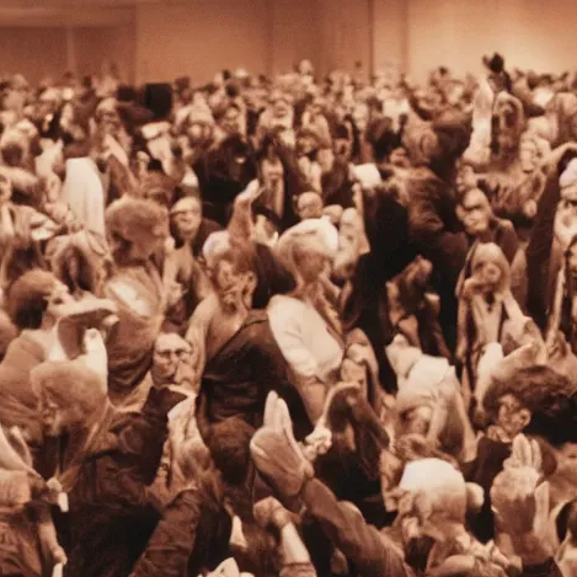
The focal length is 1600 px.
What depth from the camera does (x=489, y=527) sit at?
4035 millimetres

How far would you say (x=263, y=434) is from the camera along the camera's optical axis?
10.9 feet

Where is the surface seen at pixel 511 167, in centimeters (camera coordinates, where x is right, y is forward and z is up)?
(100, 727, 54)

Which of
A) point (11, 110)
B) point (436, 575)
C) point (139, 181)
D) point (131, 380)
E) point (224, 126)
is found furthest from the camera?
point (11, 110)

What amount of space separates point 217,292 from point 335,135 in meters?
6.23

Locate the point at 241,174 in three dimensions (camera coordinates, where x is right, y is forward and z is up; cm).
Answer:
(-24, 821, 58)

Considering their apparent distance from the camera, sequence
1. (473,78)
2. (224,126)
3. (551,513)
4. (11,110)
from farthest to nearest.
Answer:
(473,78), (11,110), (224,126), (551,513)

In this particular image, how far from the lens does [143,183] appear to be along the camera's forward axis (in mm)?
7252

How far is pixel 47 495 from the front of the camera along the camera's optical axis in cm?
348

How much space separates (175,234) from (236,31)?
9.68 m

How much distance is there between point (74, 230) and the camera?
574cm

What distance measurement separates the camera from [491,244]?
551 cm

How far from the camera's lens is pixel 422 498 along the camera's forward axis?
3.47 meters

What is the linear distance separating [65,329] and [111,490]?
4.09 feet

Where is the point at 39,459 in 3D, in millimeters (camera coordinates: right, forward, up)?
(-628, 4027, -432)

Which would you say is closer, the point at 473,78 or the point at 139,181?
the point at 139,181

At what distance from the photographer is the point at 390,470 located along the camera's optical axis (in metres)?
4.07

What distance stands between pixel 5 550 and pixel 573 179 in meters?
3.36

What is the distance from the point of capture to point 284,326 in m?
4.58

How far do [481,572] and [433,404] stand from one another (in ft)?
3.92

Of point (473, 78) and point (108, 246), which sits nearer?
point (108, 246)

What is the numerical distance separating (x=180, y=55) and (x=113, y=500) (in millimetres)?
12003

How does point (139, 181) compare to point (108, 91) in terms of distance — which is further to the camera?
point (108, 91)
